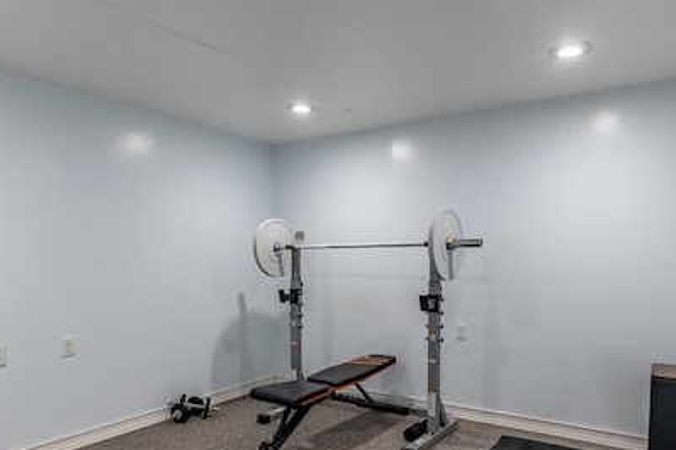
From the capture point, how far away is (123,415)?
346cm

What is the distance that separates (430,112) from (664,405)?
8.06 ft

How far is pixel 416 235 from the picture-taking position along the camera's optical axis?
399cm

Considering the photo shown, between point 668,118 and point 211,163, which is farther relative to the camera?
point 211,163

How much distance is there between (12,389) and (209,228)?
1795 mm

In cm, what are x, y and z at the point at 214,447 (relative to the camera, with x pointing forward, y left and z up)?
(315, 80, -146)

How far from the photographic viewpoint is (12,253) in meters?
3.00

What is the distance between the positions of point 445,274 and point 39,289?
256cm

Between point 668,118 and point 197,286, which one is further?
point 197,286

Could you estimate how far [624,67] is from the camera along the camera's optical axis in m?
2.79

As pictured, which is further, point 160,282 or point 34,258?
point 160,282

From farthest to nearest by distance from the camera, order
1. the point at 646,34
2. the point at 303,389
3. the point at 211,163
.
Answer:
the point at 211,163, the point at 303,389, the point at 646,34

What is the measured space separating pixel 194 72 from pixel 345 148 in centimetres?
167

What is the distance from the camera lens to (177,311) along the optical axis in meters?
3.90

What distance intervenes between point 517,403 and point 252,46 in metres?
2.91

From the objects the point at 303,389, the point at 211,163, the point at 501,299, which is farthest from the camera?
the point at 211,163

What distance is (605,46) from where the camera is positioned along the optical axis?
8.35 ft

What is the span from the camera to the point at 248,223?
180 inches

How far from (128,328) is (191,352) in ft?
1.94

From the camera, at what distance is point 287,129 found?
4326 millimetres

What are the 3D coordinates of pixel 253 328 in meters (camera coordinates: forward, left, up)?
(4.54, 0.77, -0.98)

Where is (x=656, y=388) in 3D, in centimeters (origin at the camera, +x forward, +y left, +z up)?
(246, -170, -87)

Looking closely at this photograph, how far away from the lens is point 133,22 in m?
2.44
